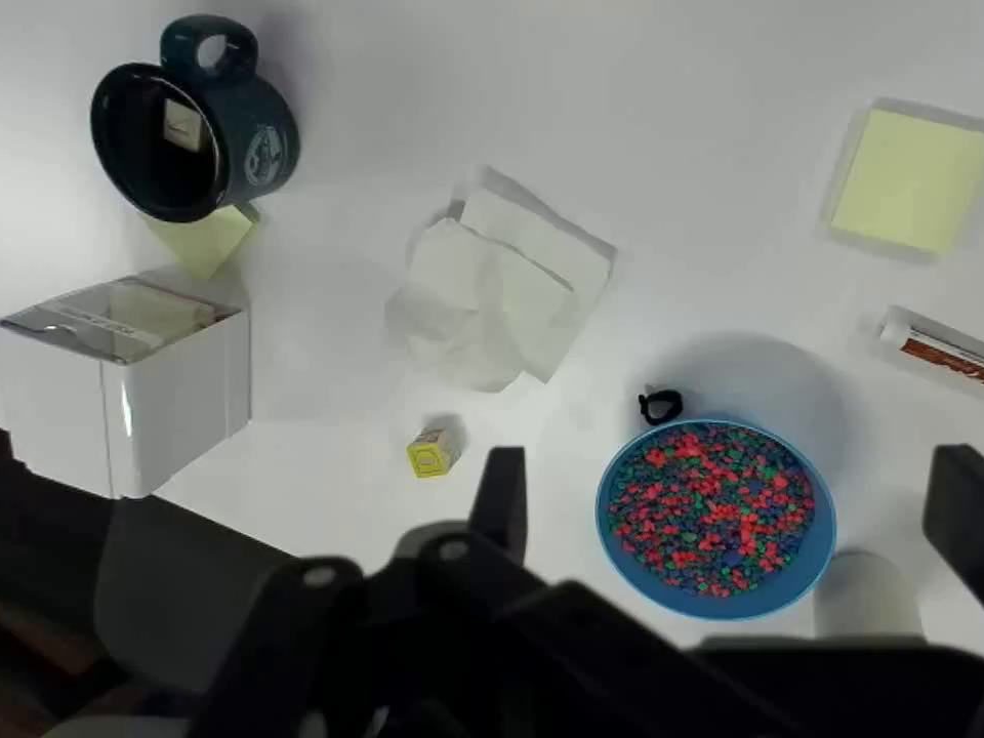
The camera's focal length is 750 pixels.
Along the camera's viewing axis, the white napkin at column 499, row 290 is 592 millimeters out.
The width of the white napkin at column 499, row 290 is 151 millimeters.
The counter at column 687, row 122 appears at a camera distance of 512 millimeters.
